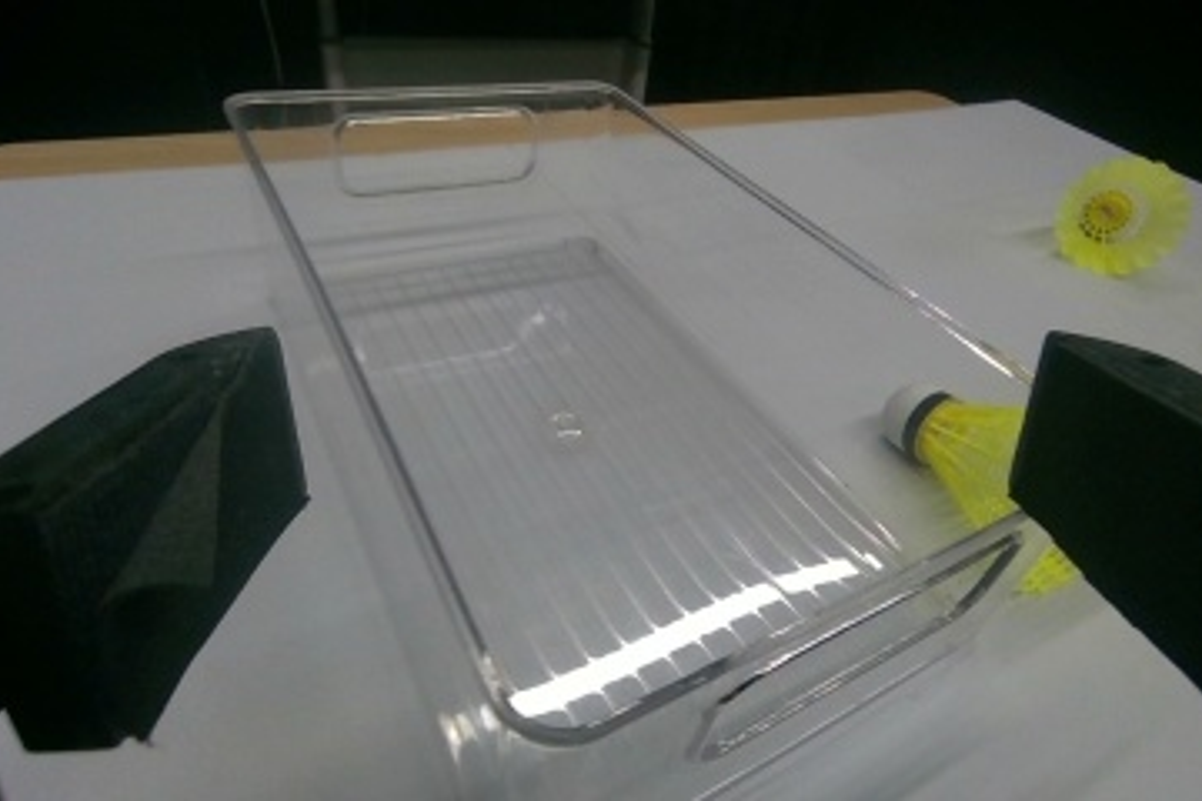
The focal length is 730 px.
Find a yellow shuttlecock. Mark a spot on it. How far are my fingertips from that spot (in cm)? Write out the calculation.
Where the fingertips would meet: at (656, 369), depth ≈ 10.8 cm
Yellow shuttlecock: at (1123, 211), depth ≈ 41.4 cm
Forward = object depth - fingertip depth = 41.4 - 10.8 = 30.6 cm
Right of the fingertips ≈ 28.2 cm
Down from the fingertips ≈ -10.4 cm
Total distance = sqrt(forward^2 + right^2 + down^2) = sqrt(30.6^2 + 28.2^2 + (-10.4)^2) = 42.9 cm
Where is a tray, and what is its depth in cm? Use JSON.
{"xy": [572, 318], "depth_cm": 31.3}
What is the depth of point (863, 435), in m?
0.278
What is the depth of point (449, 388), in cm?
26.6
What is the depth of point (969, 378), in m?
0.207
